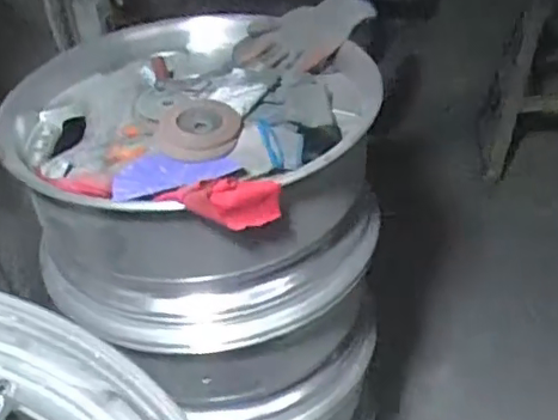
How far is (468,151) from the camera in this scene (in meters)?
1.745

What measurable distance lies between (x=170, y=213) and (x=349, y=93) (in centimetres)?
31.7

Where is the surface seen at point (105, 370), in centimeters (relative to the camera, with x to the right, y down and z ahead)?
(-13.0, 12.0, 51.7)

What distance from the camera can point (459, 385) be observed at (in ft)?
5.119

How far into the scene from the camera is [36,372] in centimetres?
51.6

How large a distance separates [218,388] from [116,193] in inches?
12.85

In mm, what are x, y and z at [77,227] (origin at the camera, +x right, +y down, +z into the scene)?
(-232, 21, 786)

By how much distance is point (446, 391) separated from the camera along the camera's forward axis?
1548 millimetres

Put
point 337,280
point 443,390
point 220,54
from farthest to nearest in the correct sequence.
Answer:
1. point 443,390
2. point 220,54
3. point 337,280

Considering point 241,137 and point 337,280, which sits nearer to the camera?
point 241,137

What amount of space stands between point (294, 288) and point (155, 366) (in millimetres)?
201

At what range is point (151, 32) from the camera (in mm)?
1023

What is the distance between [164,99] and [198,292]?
241 mm

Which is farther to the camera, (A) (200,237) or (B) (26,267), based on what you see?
(B) (26,267)

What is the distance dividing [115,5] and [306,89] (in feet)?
1.539

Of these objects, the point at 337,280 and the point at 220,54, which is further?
the point at 220,54

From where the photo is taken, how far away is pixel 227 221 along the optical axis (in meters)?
0.718

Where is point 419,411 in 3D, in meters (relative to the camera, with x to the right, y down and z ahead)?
(0.306, 0.436, 1.496)

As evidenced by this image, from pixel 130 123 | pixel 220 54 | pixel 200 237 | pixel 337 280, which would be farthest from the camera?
pixel 220 54

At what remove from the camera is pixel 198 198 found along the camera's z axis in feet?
2.315

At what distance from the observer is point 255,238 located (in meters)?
0.746

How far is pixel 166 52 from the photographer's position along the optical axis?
3.385ft

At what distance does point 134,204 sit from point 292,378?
1.216ft
